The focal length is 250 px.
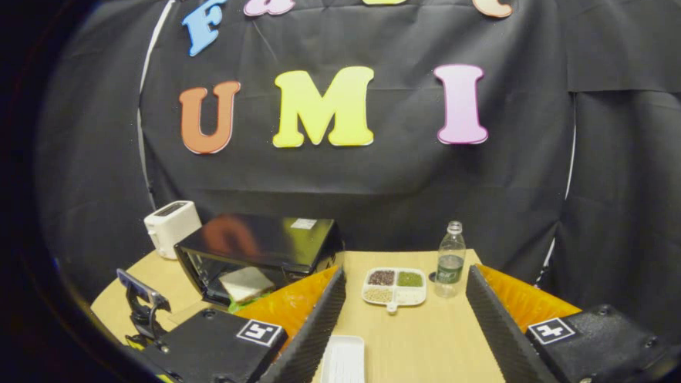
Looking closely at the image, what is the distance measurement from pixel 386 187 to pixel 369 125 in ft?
0.741

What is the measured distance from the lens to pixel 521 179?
2.127ft

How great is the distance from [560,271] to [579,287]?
0.128 m

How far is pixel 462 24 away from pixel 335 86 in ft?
1.609

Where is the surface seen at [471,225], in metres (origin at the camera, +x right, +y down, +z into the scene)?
(0.427, 0.136, 0.738)

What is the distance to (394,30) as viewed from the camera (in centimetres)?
63.7

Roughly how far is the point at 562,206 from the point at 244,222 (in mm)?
1022

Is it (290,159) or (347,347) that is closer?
(347,347)

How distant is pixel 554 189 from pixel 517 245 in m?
0.266

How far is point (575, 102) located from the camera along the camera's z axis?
491mm

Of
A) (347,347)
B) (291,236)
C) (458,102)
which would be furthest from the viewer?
(458,102)

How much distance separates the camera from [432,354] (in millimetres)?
354

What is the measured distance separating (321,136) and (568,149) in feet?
2.771

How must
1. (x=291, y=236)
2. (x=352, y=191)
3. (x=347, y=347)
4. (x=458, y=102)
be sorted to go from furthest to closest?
(x=352, y=191)
(x=458, y=102)
(x=291, y=236)
(x=347, y=347)

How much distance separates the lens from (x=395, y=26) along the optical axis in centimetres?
63.2

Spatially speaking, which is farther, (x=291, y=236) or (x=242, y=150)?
(x=242, y=150)

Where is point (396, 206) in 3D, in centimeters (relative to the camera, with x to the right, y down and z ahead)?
(17.9, 5.5, 78.6)

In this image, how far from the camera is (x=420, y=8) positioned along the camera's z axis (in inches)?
23.10

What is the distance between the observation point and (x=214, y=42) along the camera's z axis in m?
0.770

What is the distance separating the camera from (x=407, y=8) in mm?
598

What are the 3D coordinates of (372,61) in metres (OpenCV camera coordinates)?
(0.080, -0.465, 0.686)

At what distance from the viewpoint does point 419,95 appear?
2.214ft

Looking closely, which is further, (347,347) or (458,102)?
(458,102)
